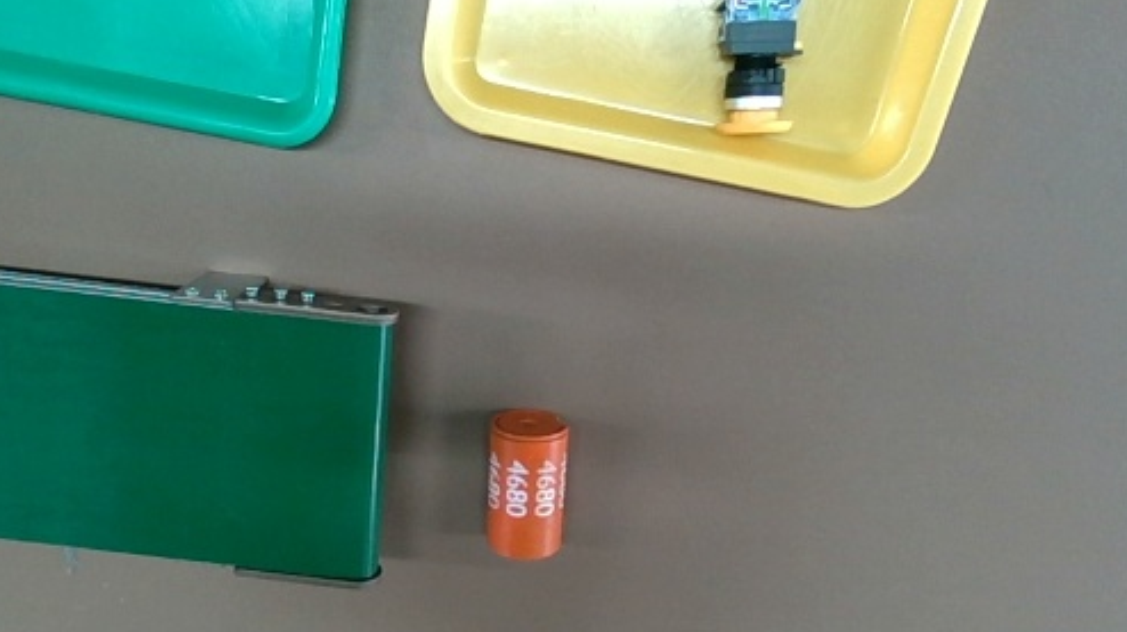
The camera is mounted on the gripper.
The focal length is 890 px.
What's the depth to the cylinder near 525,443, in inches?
Looking through the camera, the cylinder near 525,443 is about 19.7 in away.
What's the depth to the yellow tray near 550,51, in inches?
Looking through the camera, the yellow tray near 550,51 is about 18.2 in away.
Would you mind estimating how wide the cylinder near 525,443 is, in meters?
In reality, the cylinder near 525,443 is 0.045 m wide.
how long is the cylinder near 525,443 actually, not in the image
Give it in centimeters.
Measured along its longest side, the cylinder near 525,443 is about 8.9 cm.
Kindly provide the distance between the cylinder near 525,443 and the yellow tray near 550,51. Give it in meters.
The real-world distance between the cylinder near 525,443 and the yellow tray near 550,51 is approximately 0.211 m.
